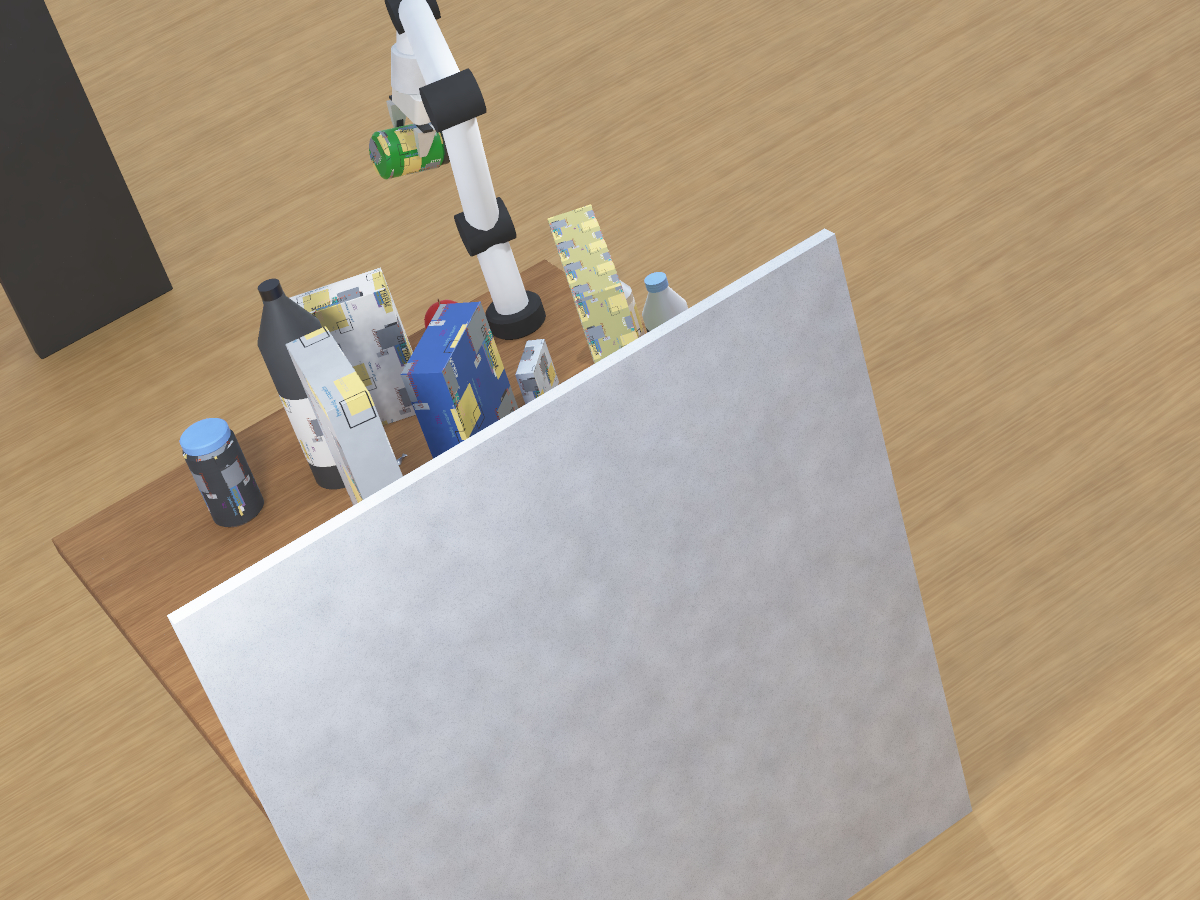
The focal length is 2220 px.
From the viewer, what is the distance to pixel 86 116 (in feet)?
15.381

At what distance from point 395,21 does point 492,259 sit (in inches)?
20.87

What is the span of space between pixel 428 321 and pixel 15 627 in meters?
1.268

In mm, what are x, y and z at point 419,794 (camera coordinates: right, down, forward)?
(-208, 396, 2558)

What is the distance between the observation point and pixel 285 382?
2.952 meters

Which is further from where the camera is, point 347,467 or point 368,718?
point 347,467

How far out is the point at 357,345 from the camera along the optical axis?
10.074 feet

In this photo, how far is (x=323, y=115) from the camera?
5.469 m

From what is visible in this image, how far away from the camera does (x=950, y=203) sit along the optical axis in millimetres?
4384

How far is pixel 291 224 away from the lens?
198.97 inches

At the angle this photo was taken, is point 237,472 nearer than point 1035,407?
Yes

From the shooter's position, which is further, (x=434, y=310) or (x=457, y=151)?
(x=434, y=310)

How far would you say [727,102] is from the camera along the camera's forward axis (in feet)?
16.293

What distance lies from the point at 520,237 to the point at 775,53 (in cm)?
81.7

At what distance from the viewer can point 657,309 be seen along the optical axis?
2953mm

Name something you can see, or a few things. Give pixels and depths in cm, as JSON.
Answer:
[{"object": "jar", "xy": [403, 152], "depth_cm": 360.2}]

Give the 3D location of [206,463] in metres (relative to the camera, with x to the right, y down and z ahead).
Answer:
(-0.526, 0.018, 2.974)

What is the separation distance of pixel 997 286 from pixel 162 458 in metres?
1.659
